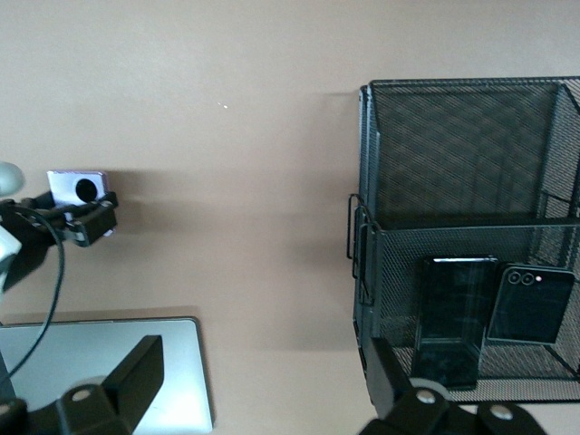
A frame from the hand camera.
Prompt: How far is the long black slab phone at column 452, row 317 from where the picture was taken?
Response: 36 cm.

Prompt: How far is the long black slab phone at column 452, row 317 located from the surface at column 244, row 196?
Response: 29 cm.

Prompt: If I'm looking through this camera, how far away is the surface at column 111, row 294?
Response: 51 cm.

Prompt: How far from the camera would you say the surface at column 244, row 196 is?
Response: 47 cm.

